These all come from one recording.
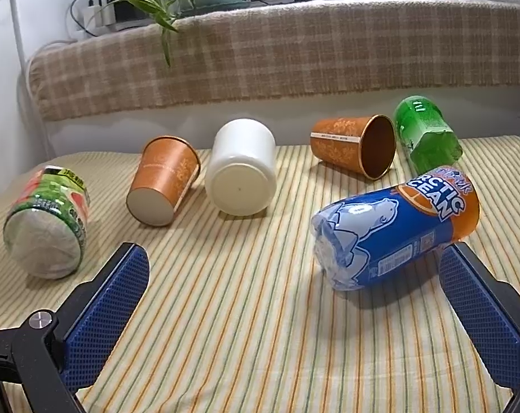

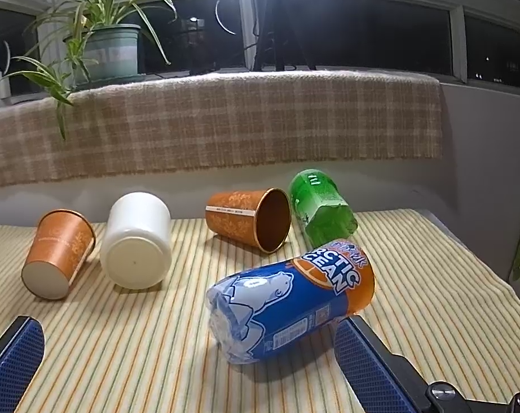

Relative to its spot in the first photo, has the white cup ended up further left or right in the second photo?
left

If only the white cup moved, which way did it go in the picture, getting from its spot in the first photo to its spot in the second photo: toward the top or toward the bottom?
toward the bottom

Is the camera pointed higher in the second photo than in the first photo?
yes

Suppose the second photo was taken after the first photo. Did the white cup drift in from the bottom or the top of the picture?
the top

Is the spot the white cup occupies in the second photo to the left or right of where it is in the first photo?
left

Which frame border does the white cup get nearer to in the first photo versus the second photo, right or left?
right

